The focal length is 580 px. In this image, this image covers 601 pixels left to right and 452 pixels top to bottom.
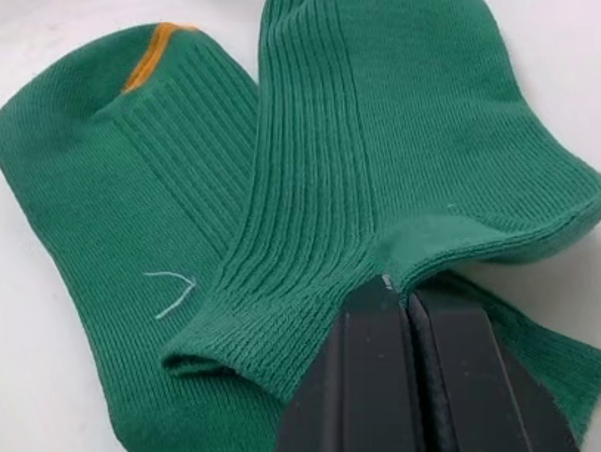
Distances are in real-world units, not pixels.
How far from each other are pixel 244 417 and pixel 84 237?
74 millimetres

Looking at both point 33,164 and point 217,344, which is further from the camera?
point 33,164

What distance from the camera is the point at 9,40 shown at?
248mm

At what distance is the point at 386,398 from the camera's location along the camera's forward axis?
0.06m

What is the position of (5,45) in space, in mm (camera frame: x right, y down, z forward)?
(-120, -74, 247)

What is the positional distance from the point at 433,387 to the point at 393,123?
0.308 feet

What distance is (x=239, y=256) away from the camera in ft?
0.45

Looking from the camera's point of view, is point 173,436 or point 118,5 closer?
point 173,436

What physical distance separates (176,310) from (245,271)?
0.02 m

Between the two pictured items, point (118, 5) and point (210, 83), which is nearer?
point (210, 83)

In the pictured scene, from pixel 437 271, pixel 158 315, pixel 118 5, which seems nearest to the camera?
pixel 437 271

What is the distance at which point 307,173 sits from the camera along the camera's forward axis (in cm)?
14.5

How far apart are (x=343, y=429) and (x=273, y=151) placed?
100mm

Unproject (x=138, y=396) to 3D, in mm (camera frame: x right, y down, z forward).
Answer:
(-33, 34, 119)

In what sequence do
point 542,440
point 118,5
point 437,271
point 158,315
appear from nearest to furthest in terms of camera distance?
point 542,440 → point 437,271 → point 158,315 → point 118,5

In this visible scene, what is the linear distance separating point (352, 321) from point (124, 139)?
12.0cm

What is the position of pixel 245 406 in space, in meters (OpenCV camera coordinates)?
(-0.010, 0.034, 0.111)

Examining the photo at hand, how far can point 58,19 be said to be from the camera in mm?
247

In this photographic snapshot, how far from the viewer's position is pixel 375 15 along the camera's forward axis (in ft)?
0.53

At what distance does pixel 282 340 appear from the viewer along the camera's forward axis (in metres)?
0.11

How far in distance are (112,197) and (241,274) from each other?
52 millimetres

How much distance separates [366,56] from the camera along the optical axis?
15.9cm

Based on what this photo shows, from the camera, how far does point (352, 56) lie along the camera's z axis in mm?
161
